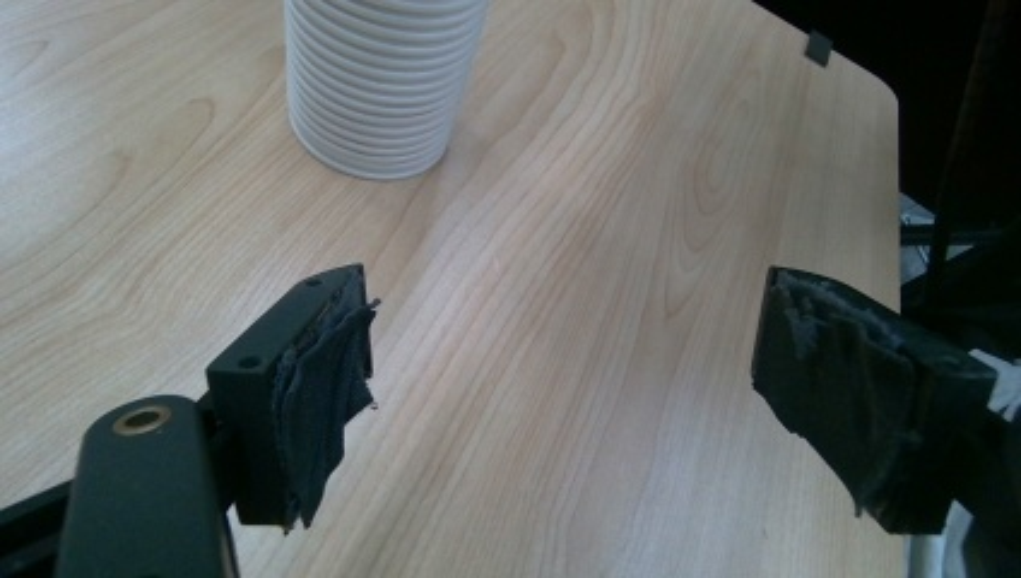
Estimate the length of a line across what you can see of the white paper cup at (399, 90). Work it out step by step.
Actual size ≈ 7.0 cm
Endpoints: (287, 90), (463, 90)
Apparent size = 463 − 287 = 176 px
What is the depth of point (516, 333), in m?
0.211
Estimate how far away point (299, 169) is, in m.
0.220
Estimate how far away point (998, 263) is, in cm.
37.5
